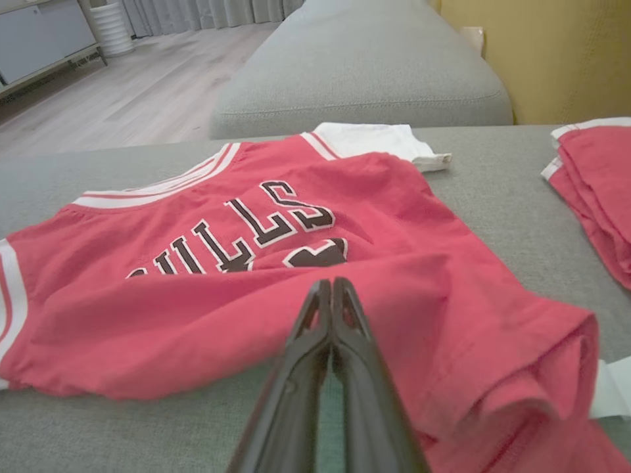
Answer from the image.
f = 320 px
What's the camera depth reading for pixel x=539, y=78?
[A] 51.4 centimeters [B] 32.1 centimeters

[A] 51.4 centimeters

What's the camera depth reading for pixel x=381, y=207?
[A] 35.2 centimeters [B] 23.8 centimeters

[B] 23.8 centimeters

What's the camera depth reading for pixel x=21, y=76?
[A] 199.7 centimeters [B] 140.1 centimeters

[A] 199.7 centimeters

What's the camera depth reading for pixel x=347, y=356?
[A] 24.3 centimeters [B] 16.2 centimeters [C] 7.2 centimeters [D] 10.8 centimeters

[C] 7.2 centimeters

